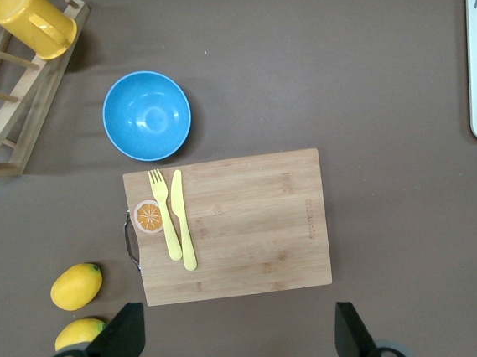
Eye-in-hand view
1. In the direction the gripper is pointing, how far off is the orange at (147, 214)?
38.2 cm
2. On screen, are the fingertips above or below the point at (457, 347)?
above
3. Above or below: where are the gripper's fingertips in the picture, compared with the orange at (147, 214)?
below
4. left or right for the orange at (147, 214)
left
